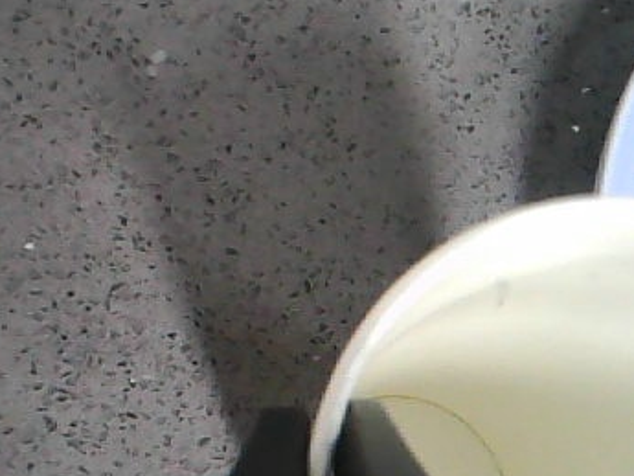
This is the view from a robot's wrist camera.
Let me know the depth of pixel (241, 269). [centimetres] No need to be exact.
24cm
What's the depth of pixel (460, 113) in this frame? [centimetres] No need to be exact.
25cm
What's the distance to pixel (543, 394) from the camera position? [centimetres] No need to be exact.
17cm
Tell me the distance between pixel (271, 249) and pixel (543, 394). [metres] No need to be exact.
0.09m
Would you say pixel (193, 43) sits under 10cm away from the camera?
no
